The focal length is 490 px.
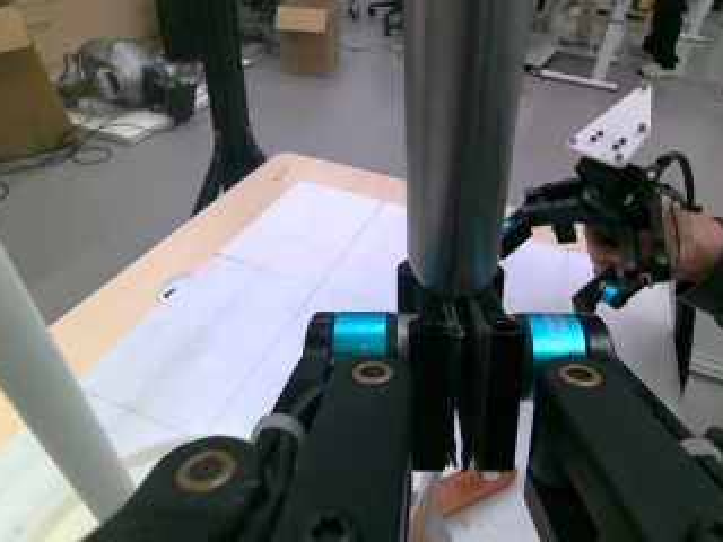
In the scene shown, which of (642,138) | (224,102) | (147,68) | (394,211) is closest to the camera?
(642,138)

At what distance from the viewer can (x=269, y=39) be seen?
3.285m

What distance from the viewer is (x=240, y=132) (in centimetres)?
145.6

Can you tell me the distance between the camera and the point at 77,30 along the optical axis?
8.388 ft

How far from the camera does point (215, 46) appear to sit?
4.253 feet

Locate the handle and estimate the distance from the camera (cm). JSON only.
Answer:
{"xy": [459, 136], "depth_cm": 7.7}

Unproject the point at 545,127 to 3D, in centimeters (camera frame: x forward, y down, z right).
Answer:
(242.9, -73.2, 93.9)

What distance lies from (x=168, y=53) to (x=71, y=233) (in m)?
1.782

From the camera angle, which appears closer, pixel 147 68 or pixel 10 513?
pixel 10 513

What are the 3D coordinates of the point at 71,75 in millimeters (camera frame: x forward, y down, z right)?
(2292, -880, -1299)

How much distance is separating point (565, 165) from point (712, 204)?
0.611 m

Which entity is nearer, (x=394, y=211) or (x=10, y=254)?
(x=394, y=211)

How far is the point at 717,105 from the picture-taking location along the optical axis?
287.9 cm

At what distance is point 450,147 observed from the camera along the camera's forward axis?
78 mm

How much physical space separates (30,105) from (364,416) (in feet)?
7.646

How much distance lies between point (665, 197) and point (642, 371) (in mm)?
177

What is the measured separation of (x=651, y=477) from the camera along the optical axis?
5.1 centimetres

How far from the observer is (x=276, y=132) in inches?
89.16
